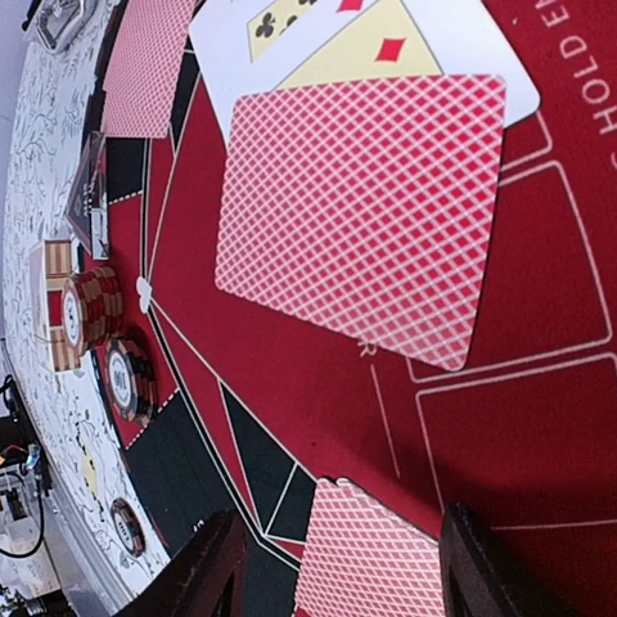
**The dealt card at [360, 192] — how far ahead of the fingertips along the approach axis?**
Approx. 1.7 in

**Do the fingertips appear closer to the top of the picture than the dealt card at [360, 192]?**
No

